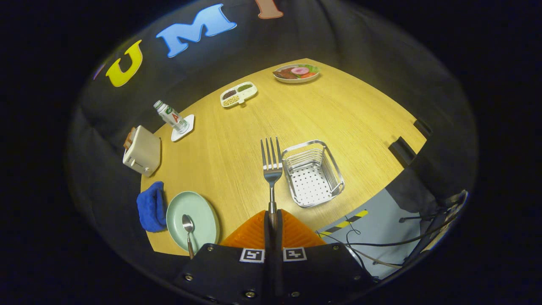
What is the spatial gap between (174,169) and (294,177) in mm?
425

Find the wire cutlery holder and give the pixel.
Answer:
(312, 173)

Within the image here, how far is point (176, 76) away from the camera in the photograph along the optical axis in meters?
0.459

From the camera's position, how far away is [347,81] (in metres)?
0.442

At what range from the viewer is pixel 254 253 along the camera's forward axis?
2.45 inches

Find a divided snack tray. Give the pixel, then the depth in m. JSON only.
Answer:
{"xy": [238, 94], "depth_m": 0.527}

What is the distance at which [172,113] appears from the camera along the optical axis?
0.423 metres

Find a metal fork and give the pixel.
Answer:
[271,163]

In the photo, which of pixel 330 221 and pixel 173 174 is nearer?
pixel 330 221

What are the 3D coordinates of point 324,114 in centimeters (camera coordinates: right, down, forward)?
(14.4, -14.6, 36.7)

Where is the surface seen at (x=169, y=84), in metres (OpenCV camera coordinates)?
(-0.562, -0.450, 0.475)

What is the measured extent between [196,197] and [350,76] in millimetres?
813

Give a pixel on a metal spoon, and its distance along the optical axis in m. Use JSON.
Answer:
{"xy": [188, 230], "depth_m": 0.259}

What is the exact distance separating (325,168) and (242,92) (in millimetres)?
504

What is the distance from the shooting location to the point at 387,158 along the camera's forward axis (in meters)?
0.253

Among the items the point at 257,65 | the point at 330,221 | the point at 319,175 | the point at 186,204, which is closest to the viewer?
the point at 330,221

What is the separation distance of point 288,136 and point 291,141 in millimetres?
21

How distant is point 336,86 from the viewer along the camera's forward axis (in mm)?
434

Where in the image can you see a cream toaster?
[142, 151]

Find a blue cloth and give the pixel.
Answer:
(151, 206)

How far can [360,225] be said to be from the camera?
2.445 feet

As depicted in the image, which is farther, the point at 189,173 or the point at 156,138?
the point at 156,138

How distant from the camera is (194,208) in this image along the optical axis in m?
0.296
